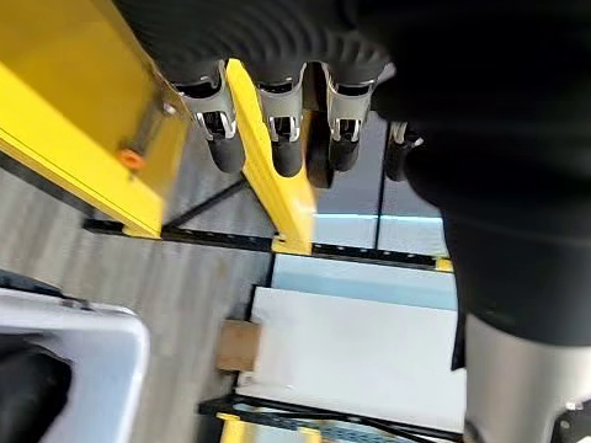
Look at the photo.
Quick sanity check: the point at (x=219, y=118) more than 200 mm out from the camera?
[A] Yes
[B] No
B
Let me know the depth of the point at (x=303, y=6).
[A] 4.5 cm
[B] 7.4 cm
B
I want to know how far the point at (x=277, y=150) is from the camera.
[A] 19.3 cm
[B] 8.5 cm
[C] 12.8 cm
A
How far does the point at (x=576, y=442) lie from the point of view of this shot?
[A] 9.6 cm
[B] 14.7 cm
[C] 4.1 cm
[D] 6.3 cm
D
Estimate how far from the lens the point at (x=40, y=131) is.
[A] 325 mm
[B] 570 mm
B
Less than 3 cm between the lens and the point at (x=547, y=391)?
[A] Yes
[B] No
B
